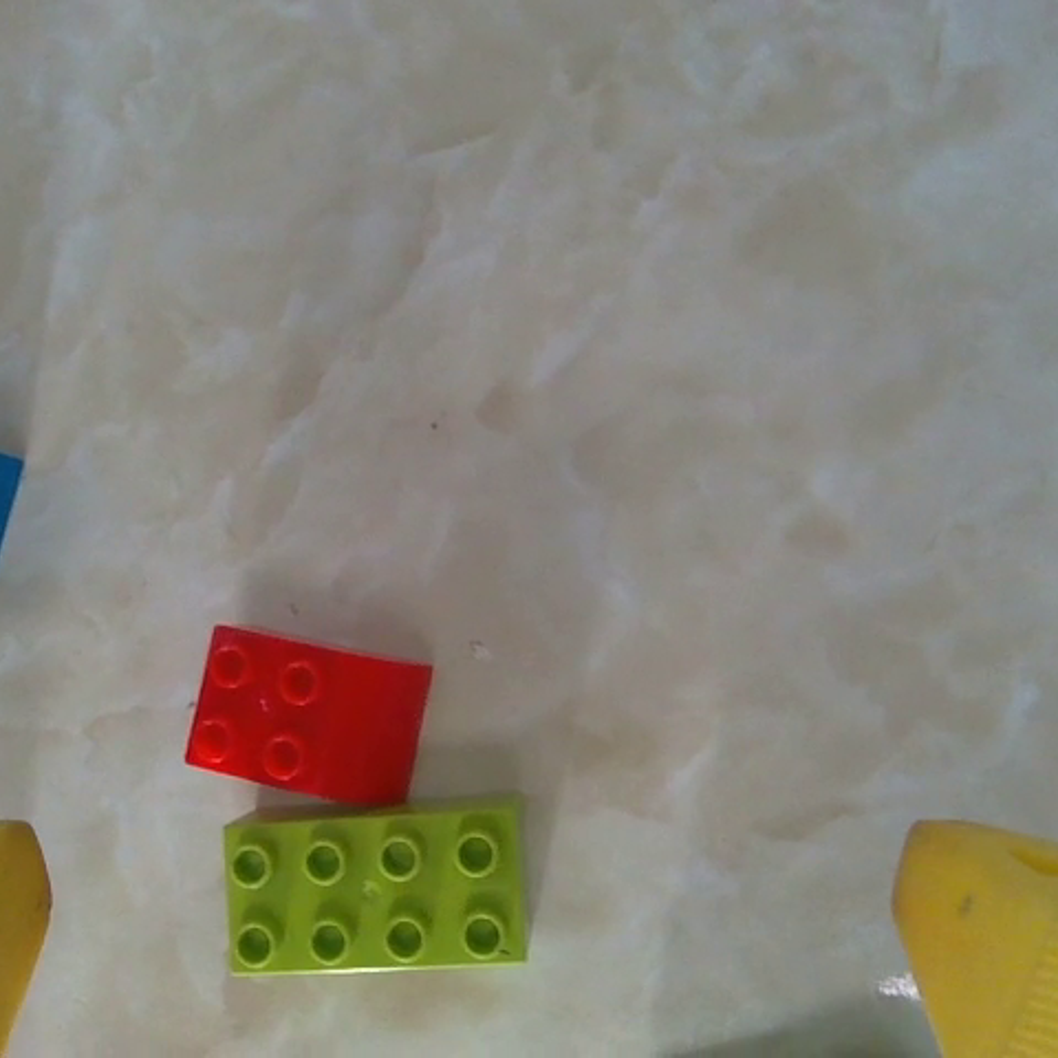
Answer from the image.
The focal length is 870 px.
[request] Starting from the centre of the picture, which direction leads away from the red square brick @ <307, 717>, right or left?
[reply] right
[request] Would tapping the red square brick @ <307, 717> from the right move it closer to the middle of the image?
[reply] no
